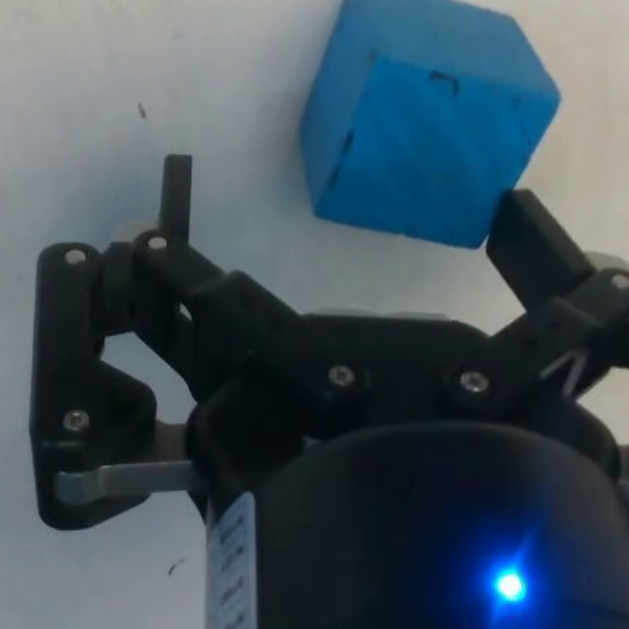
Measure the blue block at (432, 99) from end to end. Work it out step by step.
Physical span ~ 6.6 cm
Endpoints: (395, 233), (460, 3)
Span in pixels = sqrt((460 - 395)**2 + (233 - 3)**2) = 239 px
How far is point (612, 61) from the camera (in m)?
0.266
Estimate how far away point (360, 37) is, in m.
0.229
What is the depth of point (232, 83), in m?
0.270
